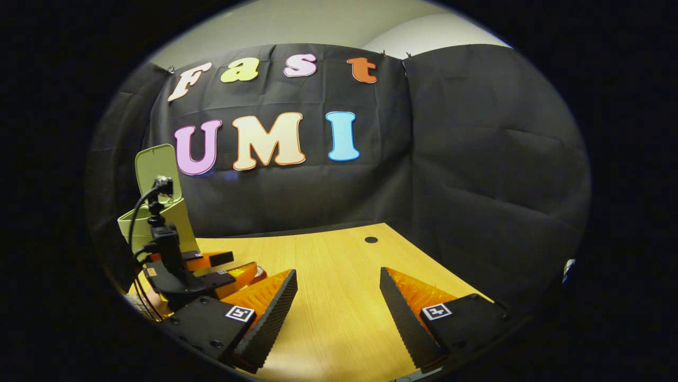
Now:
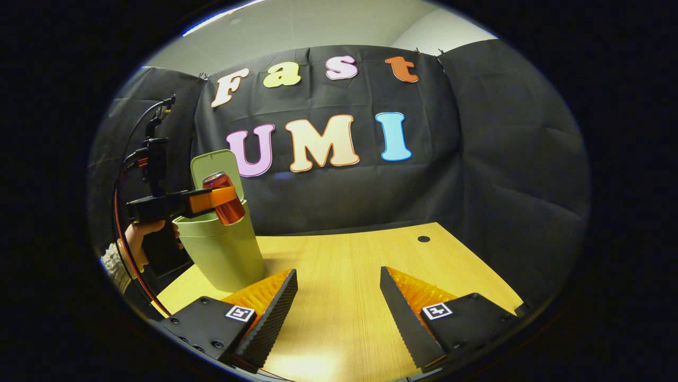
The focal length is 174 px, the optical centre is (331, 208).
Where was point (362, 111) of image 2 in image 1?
[313, 109]
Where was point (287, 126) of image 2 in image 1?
[234, 122]
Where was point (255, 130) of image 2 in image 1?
[203, 126]
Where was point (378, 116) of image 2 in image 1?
[328, 115]
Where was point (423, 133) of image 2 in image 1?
[373, 134]
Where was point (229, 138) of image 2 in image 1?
[177, 133]
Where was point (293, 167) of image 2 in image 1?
[236, 166]
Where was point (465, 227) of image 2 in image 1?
[416, 226]
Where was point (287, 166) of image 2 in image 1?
[230, 164]
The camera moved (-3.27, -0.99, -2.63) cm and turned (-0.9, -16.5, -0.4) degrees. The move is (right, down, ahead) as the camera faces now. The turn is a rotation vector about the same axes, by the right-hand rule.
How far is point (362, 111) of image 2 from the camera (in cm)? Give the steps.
Match in image 1: (313, 109)
Lens distortion: too large to triangulate
Estimated depth ≈ 75.2 cm
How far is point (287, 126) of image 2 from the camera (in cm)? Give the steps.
Match in image 1: (234, 122)
Lens distortion: too large to triangulate
Estimated depth ≈ 78.0 cm
